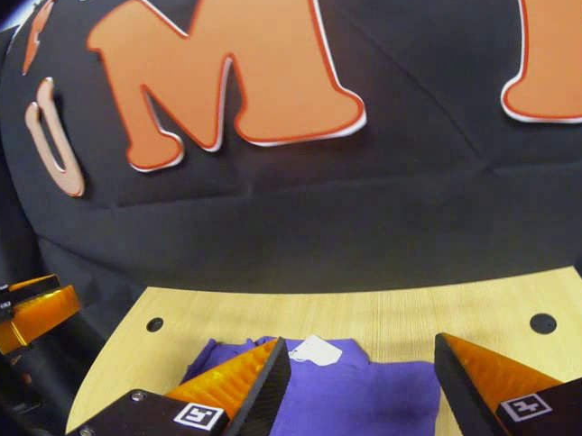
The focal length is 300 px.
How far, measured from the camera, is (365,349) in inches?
17.31

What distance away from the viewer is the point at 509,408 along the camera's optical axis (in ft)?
0.166

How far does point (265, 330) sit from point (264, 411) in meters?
0.483

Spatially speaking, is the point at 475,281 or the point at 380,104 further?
the point at 475,281

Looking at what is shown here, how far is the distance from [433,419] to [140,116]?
621 mm

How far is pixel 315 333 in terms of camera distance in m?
0.507

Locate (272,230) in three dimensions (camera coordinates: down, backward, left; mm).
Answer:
(22, -459, 30)

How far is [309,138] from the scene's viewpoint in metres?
0.321

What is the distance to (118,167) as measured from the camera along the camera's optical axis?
42.3cm

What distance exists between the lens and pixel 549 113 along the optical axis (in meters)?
0.213

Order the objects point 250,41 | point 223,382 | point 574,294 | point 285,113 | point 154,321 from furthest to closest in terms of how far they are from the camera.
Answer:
point 154,321, point 574,294, point 285,113, point 250,41, point 223,382

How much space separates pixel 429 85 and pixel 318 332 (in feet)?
1.608

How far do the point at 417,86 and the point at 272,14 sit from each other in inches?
6.78

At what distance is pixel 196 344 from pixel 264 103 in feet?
1.775

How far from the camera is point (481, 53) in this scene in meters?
0.200

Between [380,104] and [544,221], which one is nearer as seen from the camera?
[380,104]

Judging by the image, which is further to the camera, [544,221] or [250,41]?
[544,221]

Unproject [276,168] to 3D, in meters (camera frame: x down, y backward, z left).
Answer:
(-0.070, -0.365, 0.020)

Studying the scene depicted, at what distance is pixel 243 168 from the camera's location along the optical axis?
0.375 meters

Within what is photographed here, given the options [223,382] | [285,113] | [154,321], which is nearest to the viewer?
[223,382]

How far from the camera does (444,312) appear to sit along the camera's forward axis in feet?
1.499

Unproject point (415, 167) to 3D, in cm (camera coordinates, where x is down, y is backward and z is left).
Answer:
(-7.1, -32.1, -14.8)

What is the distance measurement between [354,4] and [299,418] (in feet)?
1.967
